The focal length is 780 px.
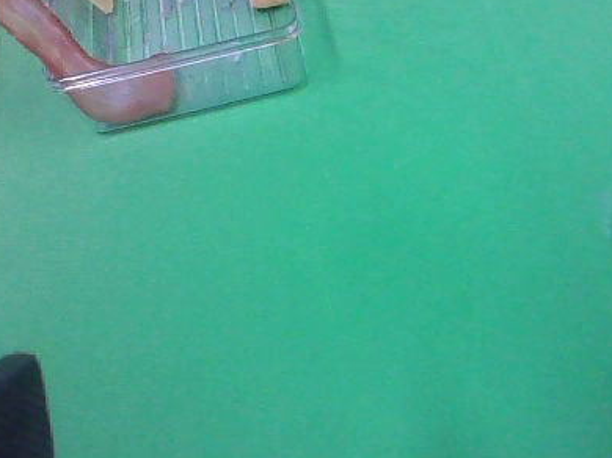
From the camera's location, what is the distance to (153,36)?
468mm

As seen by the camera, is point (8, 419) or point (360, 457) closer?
point (8, 419)

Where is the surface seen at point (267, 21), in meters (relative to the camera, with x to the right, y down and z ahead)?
(-0.023, -0.123, 0.459)

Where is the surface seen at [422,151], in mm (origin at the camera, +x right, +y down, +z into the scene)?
(59, -39, 395)

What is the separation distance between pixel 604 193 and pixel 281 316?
162mm

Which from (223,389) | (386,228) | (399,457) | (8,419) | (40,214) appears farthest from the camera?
(40,214)

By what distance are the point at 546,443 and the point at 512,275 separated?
0.075 meters

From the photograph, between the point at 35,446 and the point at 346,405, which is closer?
the point at 35,446

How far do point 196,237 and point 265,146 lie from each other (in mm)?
62

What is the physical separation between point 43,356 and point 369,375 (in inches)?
5.95

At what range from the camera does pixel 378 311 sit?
0.354 m

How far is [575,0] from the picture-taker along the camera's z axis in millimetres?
431

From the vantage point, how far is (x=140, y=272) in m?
0.385

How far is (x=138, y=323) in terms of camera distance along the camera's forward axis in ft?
1.216

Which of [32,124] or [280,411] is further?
[32,124]

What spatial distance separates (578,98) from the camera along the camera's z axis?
396 millimetres

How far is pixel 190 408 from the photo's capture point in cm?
34.6

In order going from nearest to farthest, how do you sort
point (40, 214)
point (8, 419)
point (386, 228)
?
point (8, 419) → point (386, 228) → point (40, 214)

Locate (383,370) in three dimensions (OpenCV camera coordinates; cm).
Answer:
(3.3, 6.1, 33.9)

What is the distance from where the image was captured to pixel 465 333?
34.2 centimetres

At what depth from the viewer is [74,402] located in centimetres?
35.6

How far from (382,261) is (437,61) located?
0.415ft

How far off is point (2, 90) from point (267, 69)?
16.5cm
